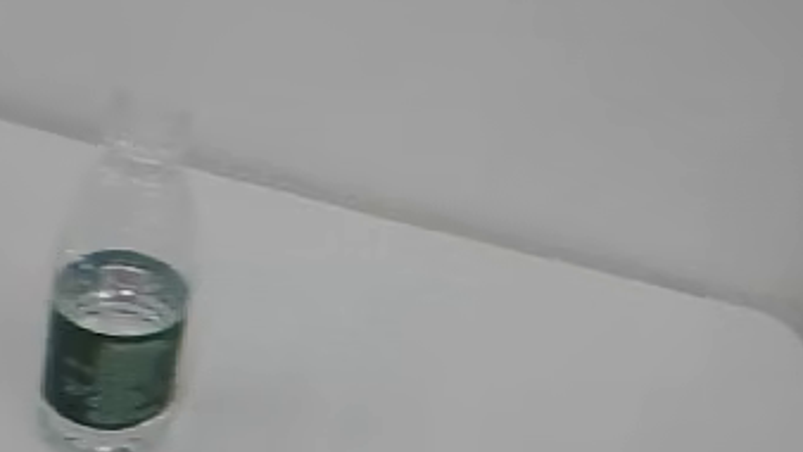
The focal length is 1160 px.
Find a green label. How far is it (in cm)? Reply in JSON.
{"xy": [108, 381], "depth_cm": 47.8}
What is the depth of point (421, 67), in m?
0.706
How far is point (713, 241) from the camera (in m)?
0.756
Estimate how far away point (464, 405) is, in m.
0.615
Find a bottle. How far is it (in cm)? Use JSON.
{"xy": [119, 310], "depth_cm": 46.3}
